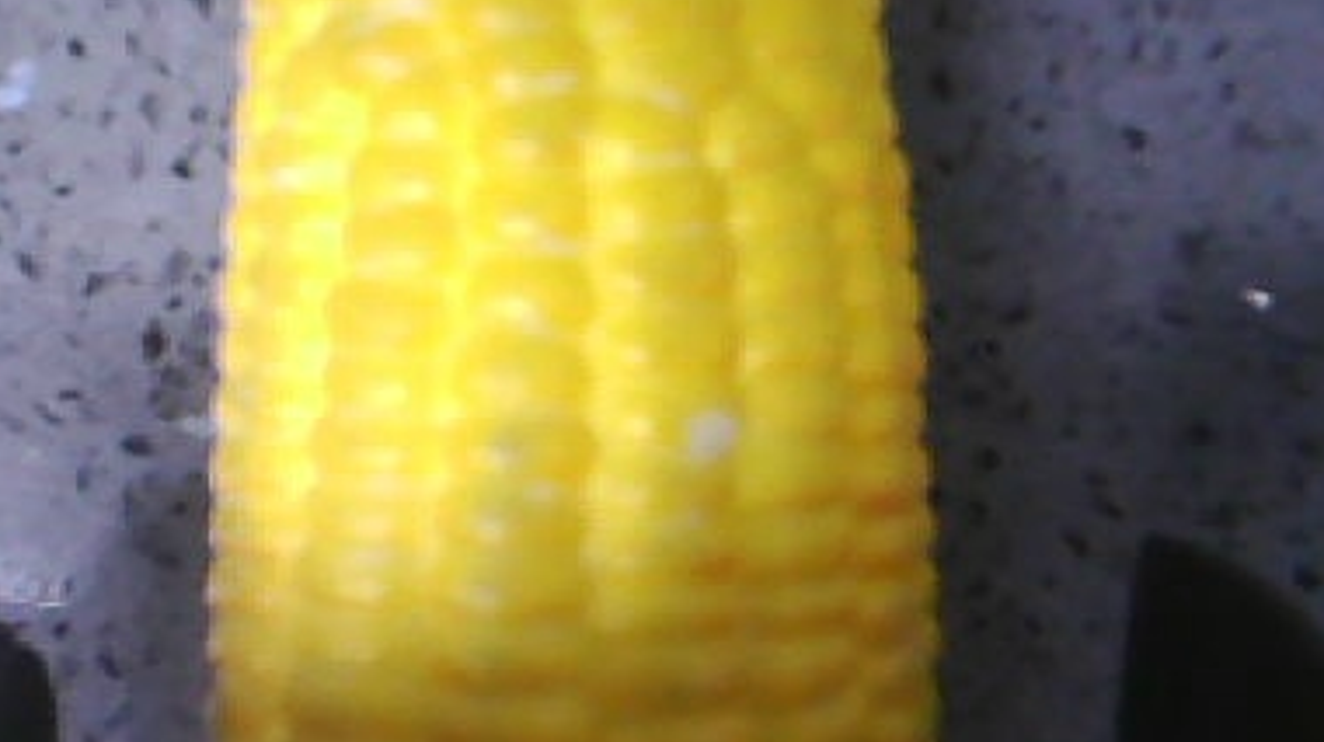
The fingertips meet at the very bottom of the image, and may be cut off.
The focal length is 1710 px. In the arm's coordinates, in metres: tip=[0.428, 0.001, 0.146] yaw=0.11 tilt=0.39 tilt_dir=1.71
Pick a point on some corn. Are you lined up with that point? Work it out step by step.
Corn: pixel (573, 583)
Where the gripper would land: (611, 736)
Gap right in the picture ~ -0.003 m
Gap up in the picture ~ 0.013 m
Picture right, in the arm's axes = (cos(yaw), sin(yaw)) = (cos(0.11), sin(0.11)) = (0.994, 0.110)
Picture up, in the arm's axes = (-sin(yaw), cos(yaw)) = (-0.110, 0.994)
Move = gap right * picture right + gap up * picture up = -0.003 * (0.994, 0.110) + 0.013 * (-0.110, 0.994) = (-0.004, 0.013) m
Goal = tip + move = (0.428, 0.001) + (-0.004, 0.013) = (0.424, 0.014) m
Distance to move = sqrt((-0.004)**2 + 0.013**2) = 0.014 m
Lined up (within 0.02 m)? 0.014 < 0.02, so yes
